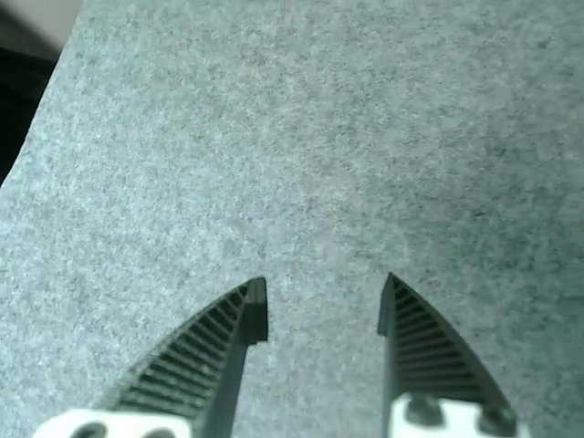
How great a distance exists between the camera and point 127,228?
0.733ft

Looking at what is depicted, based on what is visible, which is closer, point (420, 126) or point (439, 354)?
point (439, 354)

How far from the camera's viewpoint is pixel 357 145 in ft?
0.688

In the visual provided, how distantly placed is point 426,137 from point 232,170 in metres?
0.099

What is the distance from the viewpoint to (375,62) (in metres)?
0.212

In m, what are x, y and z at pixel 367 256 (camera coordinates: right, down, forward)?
(0.041, 0.020, 0.206)

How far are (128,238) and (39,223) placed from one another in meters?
0.052

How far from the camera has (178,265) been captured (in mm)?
218

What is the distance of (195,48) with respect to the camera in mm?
229

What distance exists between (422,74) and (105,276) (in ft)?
0.639

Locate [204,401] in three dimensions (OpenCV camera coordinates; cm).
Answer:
(-1.6, 3.7, 8.3)

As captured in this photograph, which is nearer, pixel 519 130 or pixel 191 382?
pixel 191 382

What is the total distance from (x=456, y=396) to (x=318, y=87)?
0.169m

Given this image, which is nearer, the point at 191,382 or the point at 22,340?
the point at 191,382

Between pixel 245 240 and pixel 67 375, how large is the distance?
0.122 m

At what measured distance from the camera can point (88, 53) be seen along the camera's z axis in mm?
238

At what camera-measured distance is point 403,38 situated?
0.211m

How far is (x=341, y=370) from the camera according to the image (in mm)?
200

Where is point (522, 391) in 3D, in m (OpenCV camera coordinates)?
(0.113, 0.083, 0.197)

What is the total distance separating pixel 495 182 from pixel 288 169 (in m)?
0.100

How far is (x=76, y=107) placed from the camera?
235 millimetres
